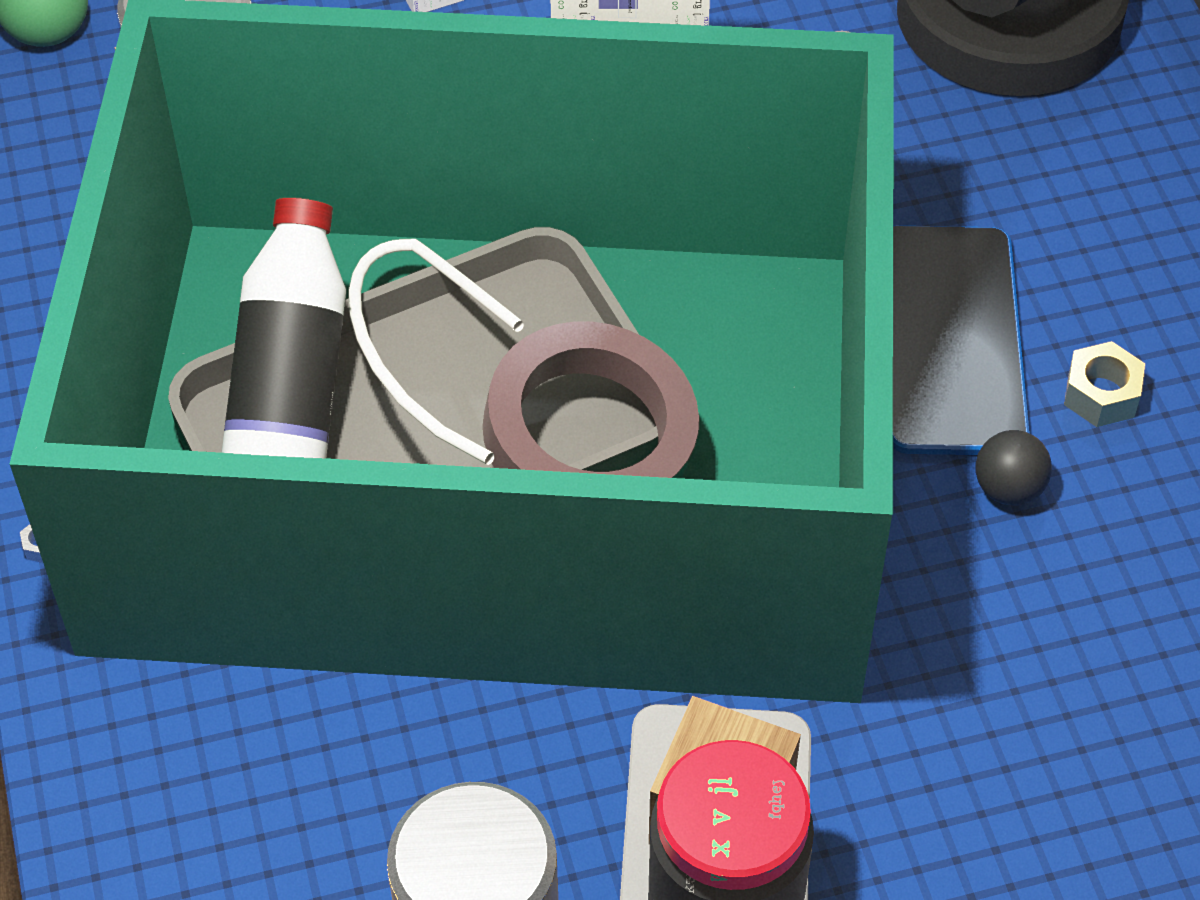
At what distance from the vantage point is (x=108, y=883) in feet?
3.91

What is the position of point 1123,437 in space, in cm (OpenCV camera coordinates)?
(28.3, -0.7, 134.2)

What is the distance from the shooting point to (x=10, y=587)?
128.8cm

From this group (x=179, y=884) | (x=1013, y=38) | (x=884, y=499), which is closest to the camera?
(x=884, y=499)

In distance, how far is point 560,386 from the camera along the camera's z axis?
1.34 meters

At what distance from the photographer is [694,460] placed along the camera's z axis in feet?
4.37

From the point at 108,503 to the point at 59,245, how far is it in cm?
32.2

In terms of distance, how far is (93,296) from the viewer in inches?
47.59

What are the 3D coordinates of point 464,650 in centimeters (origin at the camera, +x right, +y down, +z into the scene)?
(-6.7, 10.0, 123.2)

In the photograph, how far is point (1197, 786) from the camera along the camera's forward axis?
121.9 centimetres

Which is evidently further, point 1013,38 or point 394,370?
point 1013,38

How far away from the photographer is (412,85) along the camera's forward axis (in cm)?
132.0

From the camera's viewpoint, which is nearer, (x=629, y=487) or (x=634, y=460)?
(x=629, y=487)

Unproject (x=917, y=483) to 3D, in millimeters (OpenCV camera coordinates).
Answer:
(170, 18, 1325)

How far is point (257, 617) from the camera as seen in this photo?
1220mm

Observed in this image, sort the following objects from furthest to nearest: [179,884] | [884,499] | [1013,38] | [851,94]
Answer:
[1013,38] → [851,94] → [179,884] → [884,499]

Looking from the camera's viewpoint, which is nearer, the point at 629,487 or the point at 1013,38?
the point at 629,487

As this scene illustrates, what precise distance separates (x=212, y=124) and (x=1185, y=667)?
1.947 feet

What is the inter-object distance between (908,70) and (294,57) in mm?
399

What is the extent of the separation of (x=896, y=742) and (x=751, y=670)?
81 millimetres

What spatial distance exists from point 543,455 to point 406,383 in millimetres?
126

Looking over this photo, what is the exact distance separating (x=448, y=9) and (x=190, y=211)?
22.7 centimetres

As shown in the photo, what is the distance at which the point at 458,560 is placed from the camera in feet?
3.82
